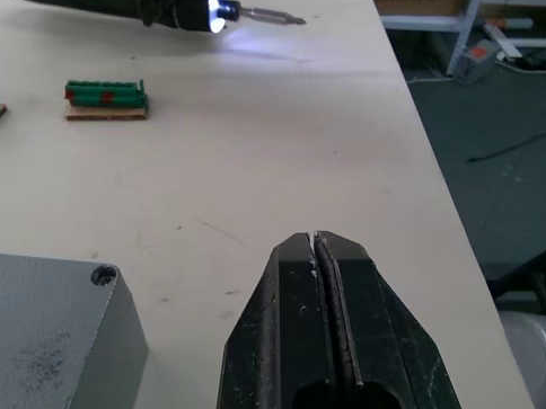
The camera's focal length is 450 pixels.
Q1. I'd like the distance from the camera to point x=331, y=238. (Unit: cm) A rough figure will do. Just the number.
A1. 8

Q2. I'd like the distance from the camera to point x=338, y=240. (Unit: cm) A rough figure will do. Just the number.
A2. 8

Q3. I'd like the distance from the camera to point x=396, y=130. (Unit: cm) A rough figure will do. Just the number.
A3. 29

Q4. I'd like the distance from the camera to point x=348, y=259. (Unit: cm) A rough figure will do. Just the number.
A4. 8

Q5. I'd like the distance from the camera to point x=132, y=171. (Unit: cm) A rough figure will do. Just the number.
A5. 25

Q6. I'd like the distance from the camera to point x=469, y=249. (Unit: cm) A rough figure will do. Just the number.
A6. 23

